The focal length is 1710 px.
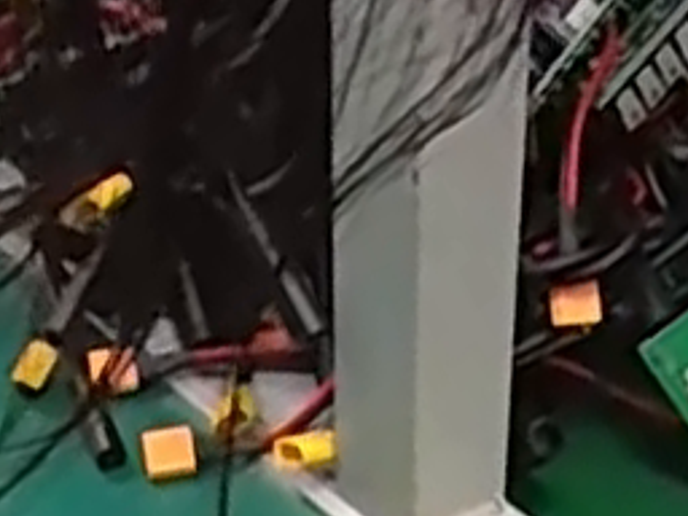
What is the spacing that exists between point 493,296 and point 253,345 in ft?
0.46

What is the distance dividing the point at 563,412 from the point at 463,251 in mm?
129

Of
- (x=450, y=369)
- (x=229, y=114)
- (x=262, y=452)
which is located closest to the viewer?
(x=450, y=369)

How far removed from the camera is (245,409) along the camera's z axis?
607mm

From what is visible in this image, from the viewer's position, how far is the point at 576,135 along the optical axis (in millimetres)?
617

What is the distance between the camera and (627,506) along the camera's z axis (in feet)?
1.96

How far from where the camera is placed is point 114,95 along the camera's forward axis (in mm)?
659

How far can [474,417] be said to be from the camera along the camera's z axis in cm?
54.7

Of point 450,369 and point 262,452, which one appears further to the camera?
point 262,452

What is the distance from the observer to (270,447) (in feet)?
1.95

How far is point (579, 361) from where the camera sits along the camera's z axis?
65.0 cm

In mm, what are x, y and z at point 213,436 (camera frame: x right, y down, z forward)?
(-46, 63, 602)

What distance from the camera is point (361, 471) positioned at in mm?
572

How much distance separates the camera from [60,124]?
0.66 metres

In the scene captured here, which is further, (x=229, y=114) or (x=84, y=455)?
(x=229, y=114)

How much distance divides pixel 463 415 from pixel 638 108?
0.490ft

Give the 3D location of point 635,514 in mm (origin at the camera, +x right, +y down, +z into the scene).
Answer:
(99, 88, 593)

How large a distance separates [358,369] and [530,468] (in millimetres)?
79

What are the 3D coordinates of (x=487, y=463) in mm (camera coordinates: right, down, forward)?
(46, 66, 556)

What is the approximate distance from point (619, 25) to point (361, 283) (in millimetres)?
161

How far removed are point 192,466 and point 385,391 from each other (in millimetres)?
90

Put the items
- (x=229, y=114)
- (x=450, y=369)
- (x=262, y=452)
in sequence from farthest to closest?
(x=229, y=114), (x=262, y=452), (x=450, y=369)
